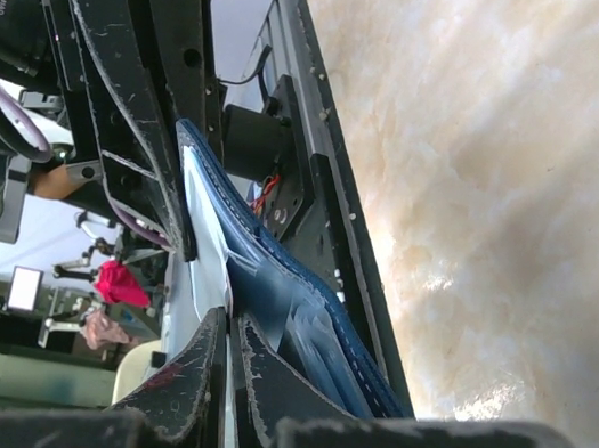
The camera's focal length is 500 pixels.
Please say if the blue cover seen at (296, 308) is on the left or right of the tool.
right
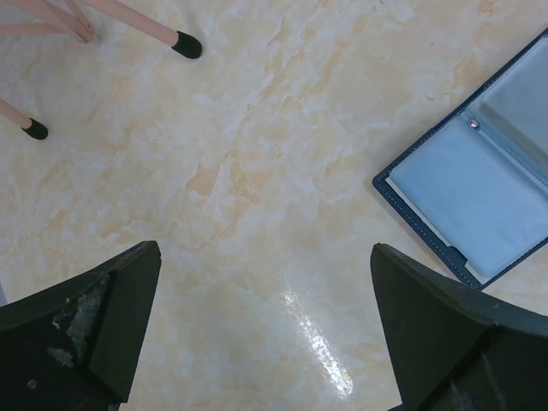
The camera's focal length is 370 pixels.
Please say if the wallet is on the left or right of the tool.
right
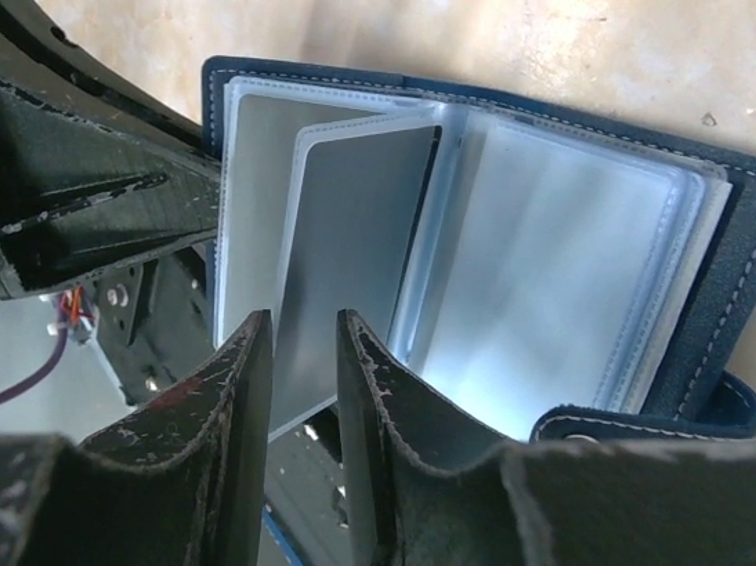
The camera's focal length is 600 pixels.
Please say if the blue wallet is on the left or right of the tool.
right
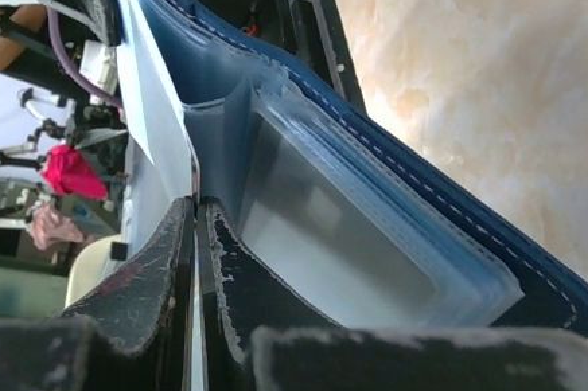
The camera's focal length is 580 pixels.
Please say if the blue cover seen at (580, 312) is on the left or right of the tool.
right
